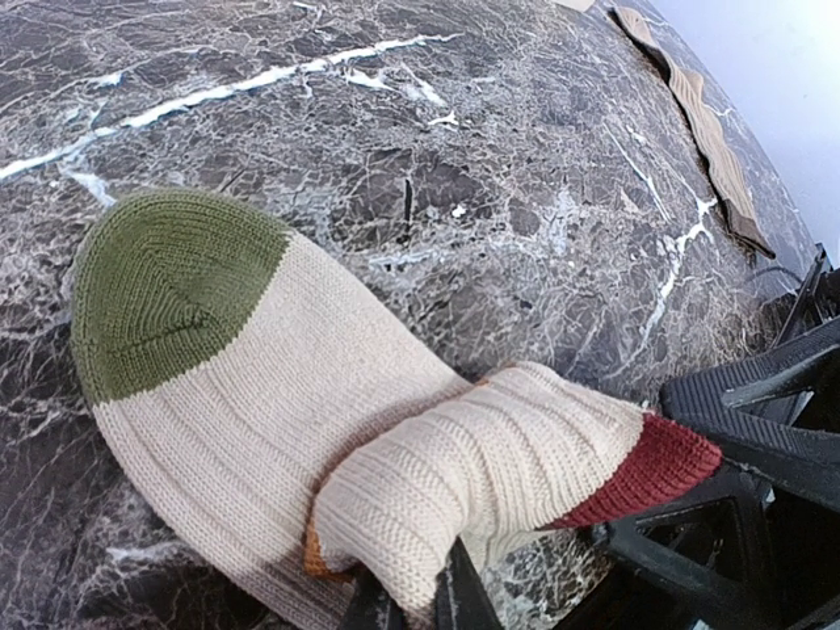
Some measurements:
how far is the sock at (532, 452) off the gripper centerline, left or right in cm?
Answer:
right 2.2
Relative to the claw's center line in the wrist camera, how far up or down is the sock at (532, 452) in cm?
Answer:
up 2.8
